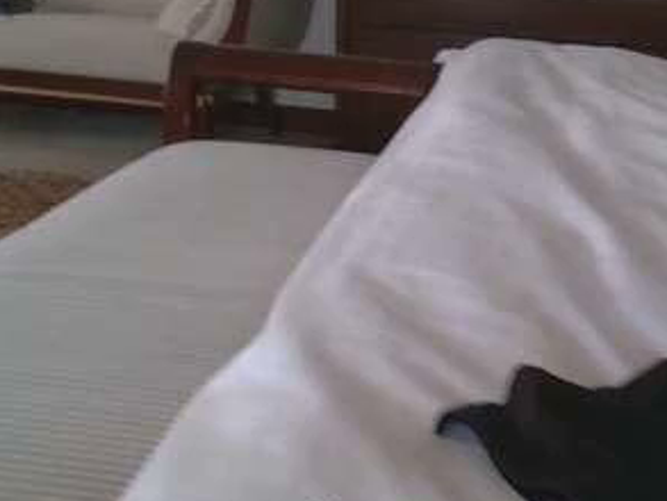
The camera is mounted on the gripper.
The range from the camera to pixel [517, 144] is 33 inches.
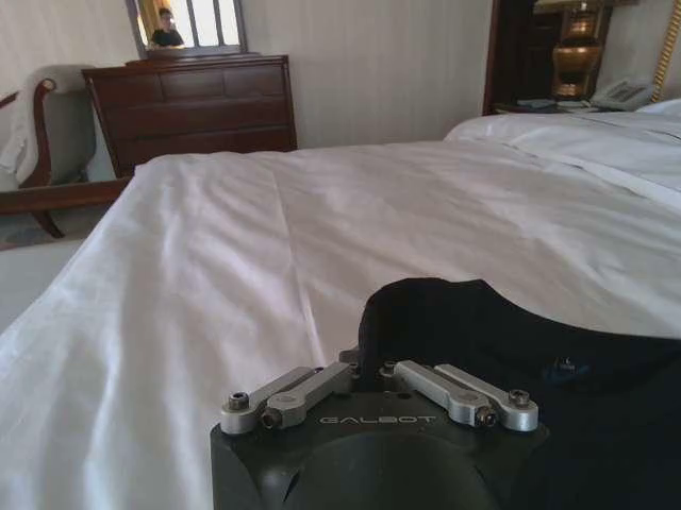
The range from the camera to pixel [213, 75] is 96 inches.
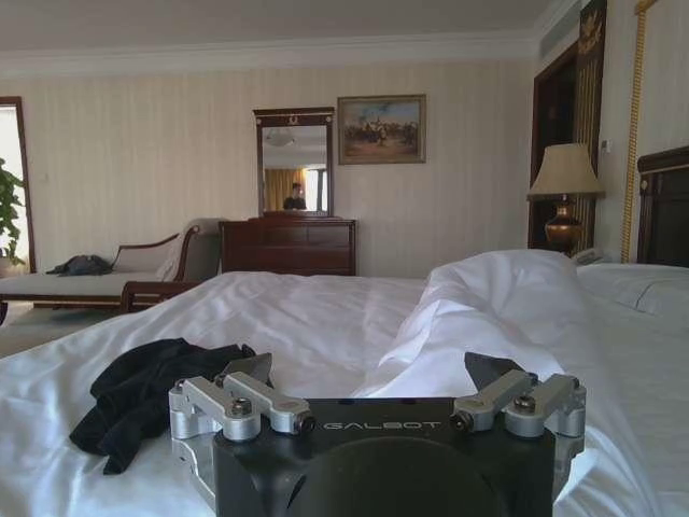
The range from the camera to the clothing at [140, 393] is 24 inches.
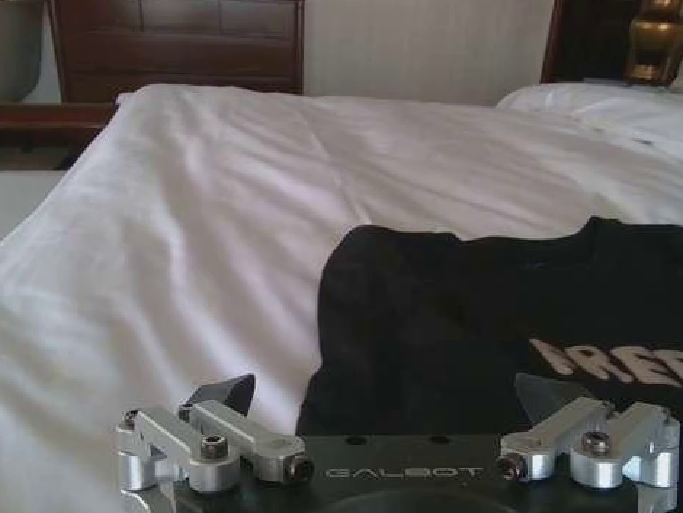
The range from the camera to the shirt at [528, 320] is 19 inches.
